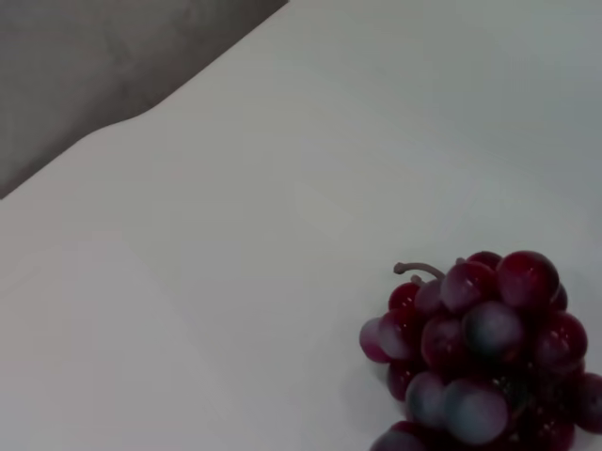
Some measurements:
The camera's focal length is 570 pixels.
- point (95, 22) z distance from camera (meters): 0.377
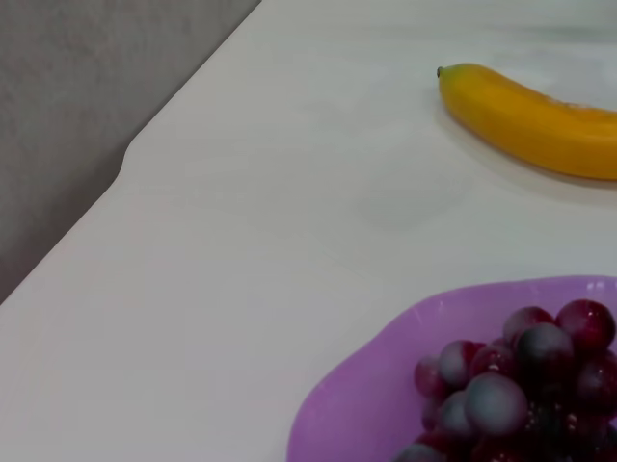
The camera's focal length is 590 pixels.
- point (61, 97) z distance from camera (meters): 0.479
